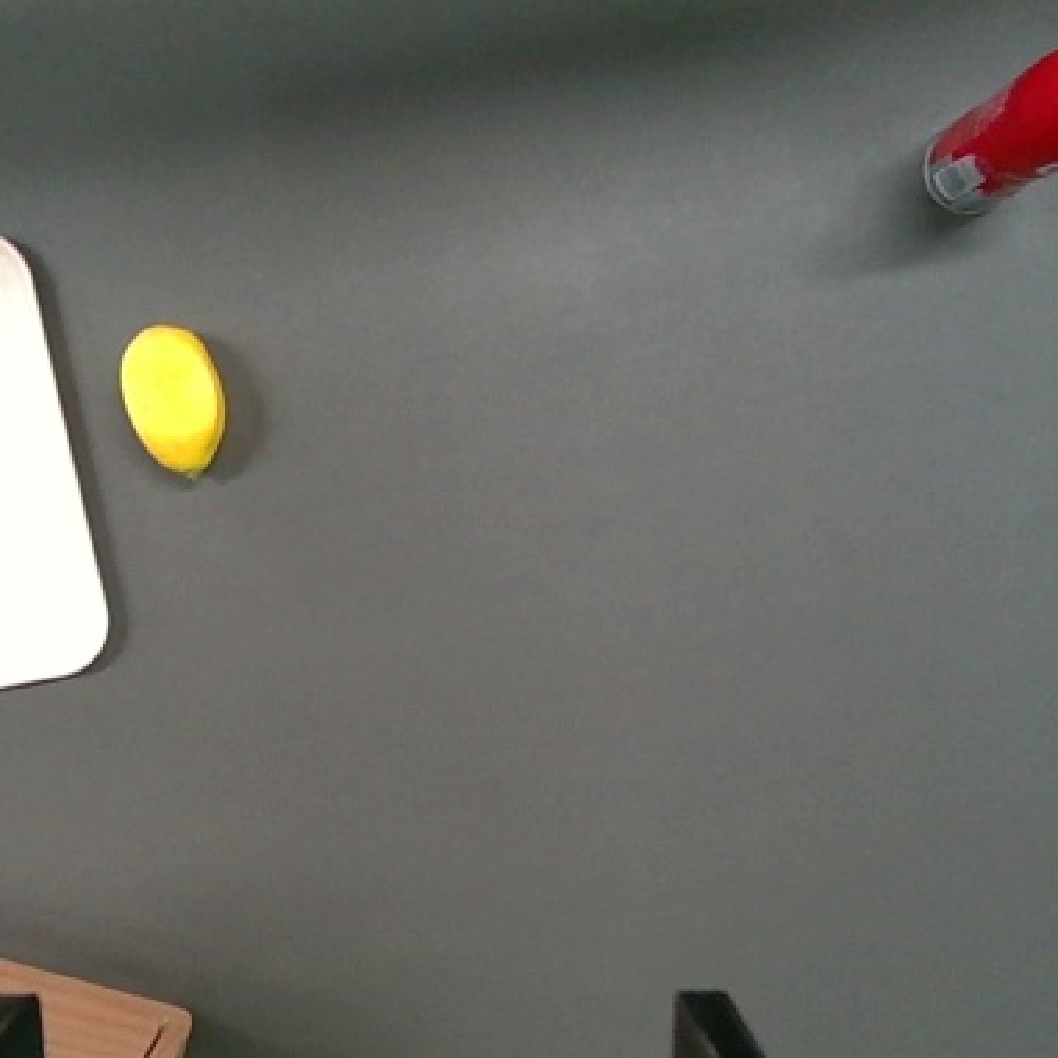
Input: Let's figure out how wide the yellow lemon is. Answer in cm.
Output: 5.5 cm
